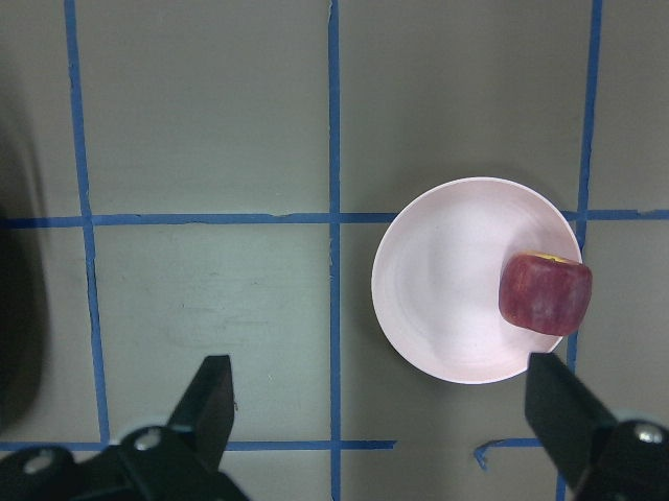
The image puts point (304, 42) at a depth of 44 cm.
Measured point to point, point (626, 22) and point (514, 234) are 22 cm apart.
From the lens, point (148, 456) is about 9 cm away.
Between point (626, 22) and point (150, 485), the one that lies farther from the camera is point (626, 22).
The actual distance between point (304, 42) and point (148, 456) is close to 42 cm.
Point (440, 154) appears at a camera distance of 46 cm.
